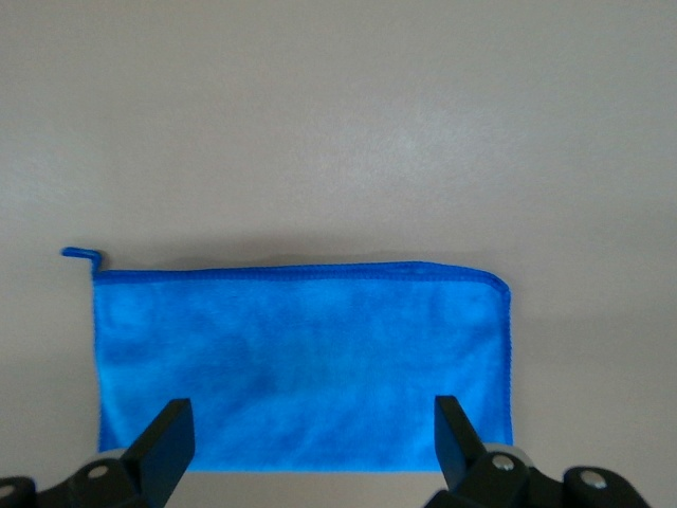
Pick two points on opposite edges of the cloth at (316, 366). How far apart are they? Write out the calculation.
Physical size ~ 27.7 cm
Edges: (95, 357), (509, 374)
Size in pixels = sqrt((509 - 95)**2 + (374 - 357)**2) = 414 px
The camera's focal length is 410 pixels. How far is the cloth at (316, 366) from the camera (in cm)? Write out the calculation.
Depth = focal length * physical size / size in pixels = 410 * 27.7 / 414 = 27.4 cm
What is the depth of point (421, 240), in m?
0.27
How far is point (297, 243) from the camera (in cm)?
27.2
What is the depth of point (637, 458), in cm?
28.5
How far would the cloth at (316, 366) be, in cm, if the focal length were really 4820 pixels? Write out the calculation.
Depth = focal length * physical size / size in pixels = 4820 * 27.7 / 414 = 322.5 cm
